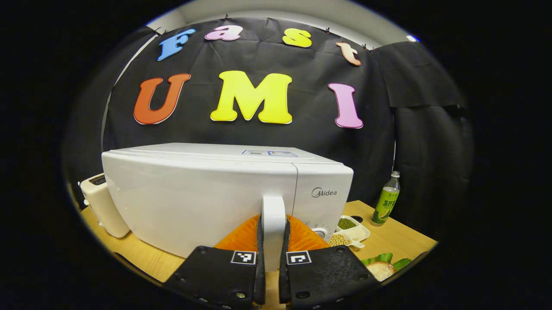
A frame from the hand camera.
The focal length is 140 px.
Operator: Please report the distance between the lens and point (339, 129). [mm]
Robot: It's roughly 606 mm from the lens.
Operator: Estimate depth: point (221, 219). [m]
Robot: Maybe 0.131 m.
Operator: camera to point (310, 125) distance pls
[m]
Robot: 0.584 m or so.
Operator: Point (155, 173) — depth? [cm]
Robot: The camera is 11.3 cm from point (155, 173).
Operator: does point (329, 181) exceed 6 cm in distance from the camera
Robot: yes
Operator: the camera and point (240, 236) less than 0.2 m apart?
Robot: yes
